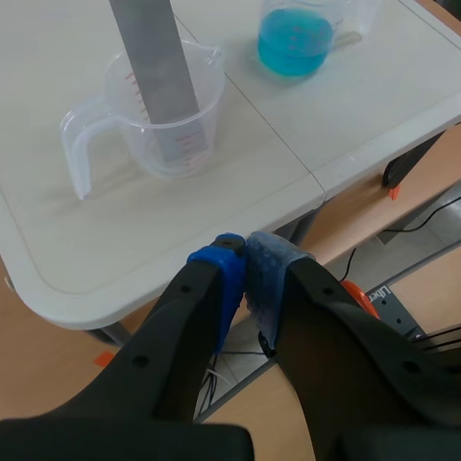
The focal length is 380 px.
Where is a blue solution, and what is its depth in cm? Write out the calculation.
Pixel: (295, 42)
Edges: (258, 42), (331, 42)
Size in the image = 331 − 258 = 73 px
Actual size ≈ 7.2 cm
Distance = focal length × actual size / size in the image = 380 × 7.2 / 73 = 37.5 cm
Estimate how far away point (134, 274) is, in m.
0.31
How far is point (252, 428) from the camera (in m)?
0.45
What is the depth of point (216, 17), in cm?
43.6
